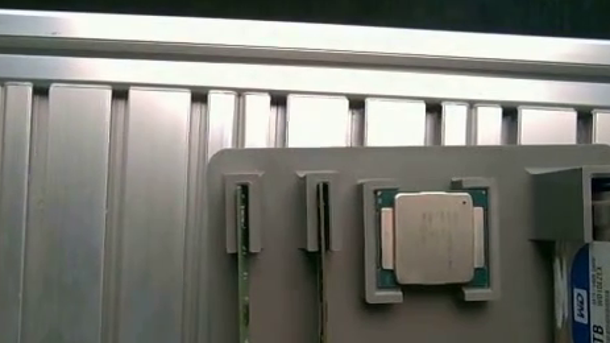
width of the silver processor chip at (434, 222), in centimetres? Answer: My estimate is 3.7 centimetres.
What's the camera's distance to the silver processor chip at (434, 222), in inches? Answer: Around 9.5 inches.
